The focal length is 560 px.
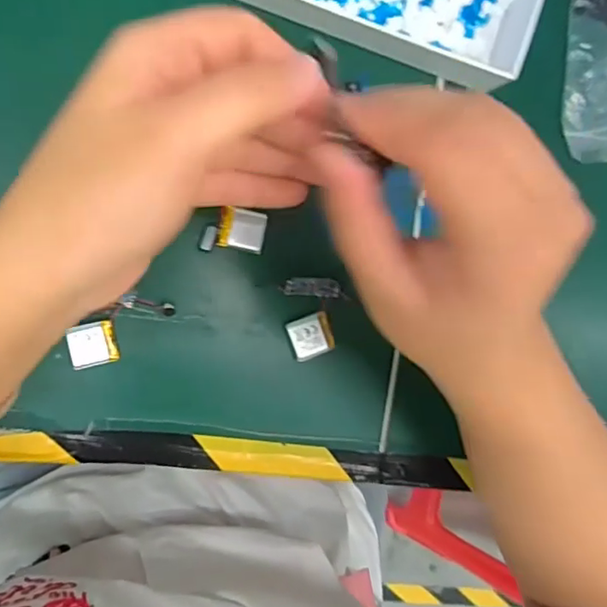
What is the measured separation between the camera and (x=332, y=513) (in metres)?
0.45

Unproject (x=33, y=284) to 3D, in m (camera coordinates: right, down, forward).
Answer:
(-0.084, -0.006, 0.161)

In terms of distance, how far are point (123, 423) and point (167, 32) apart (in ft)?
0.63

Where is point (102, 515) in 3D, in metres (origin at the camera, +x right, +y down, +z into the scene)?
(-0.142, 0.147, 0.369)

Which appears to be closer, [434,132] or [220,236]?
[434,132]

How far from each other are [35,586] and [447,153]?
25.1cm

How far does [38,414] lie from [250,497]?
19.8 centimetres

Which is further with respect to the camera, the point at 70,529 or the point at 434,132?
the point at 70,529

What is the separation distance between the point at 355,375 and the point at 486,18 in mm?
214

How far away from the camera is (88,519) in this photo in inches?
14.46

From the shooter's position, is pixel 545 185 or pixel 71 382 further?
pixel 71 382

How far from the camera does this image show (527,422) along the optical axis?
10.20 inches

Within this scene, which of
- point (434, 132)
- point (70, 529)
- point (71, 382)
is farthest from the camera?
point (70, 529)

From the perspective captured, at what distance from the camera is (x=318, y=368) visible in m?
0.36

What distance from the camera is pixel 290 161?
21.8 centimetres

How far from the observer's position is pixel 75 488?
377mm

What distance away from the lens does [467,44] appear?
334 millimetres

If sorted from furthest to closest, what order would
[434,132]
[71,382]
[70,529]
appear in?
[70,529] > [71,382] > [434,132]

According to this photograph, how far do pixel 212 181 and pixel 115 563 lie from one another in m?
0.23

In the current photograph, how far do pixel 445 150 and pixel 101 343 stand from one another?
0.19 meters

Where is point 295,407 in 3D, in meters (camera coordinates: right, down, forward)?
(-0.009, 0.065, 0.355)

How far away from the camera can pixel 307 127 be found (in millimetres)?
201

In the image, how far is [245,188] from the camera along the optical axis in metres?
0.22
